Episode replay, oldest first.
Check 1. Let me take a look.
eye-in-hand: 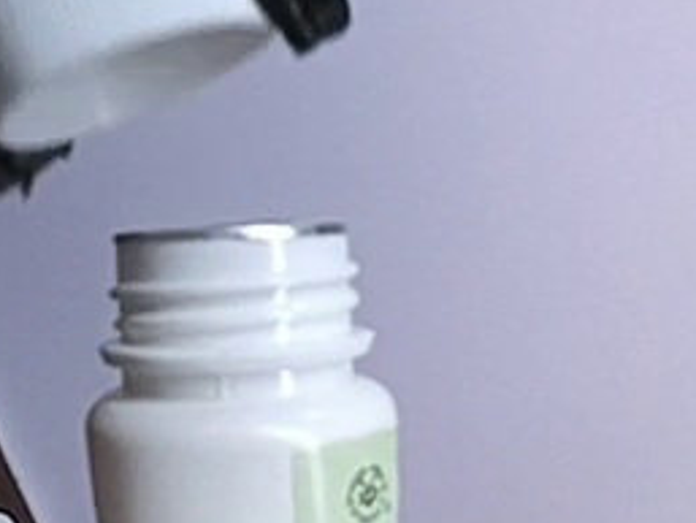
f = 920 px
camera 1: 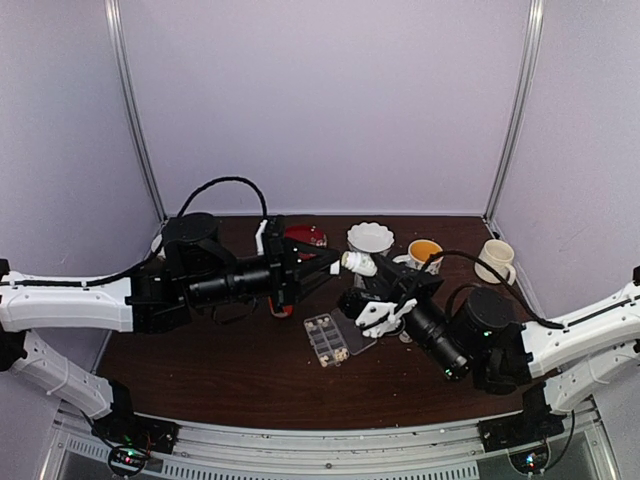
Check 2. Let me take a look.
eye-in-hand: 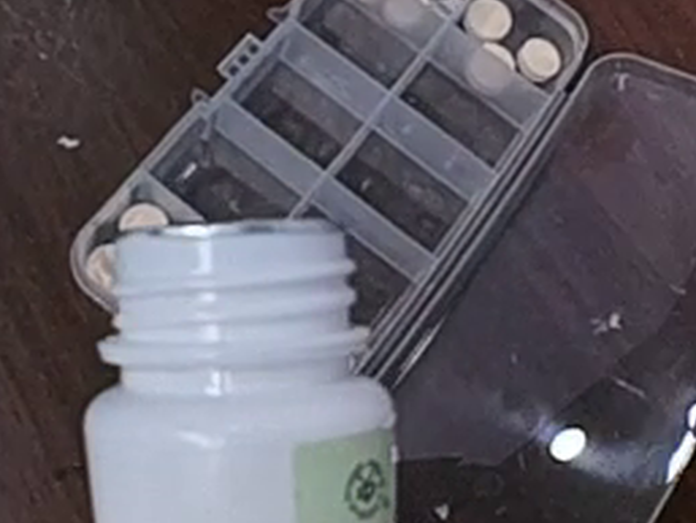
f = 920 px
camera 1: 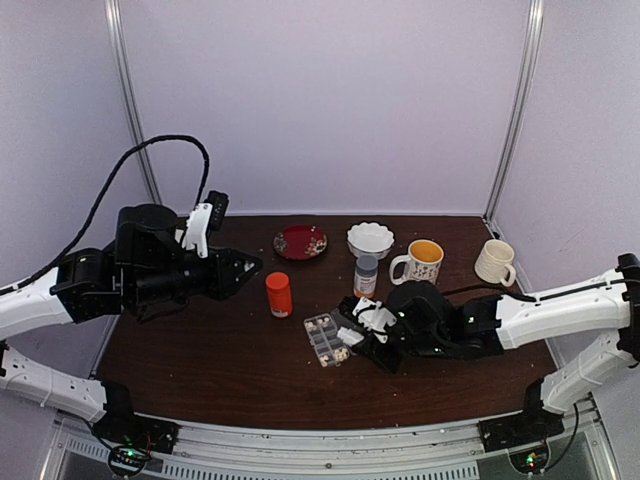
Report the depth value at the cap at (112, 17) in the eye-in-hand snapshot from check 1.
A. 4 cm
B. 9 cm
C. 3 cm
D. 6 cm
D

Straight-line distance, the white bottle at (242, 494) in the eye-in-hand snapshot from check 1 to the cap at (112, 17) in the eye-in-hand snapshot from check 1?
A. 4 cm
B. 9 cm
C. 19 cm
A

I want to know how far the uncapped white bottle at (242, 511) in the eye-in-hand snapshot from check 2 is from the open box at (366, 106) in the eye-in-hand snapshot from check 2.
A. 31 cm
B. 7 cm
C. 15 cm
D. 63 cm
C

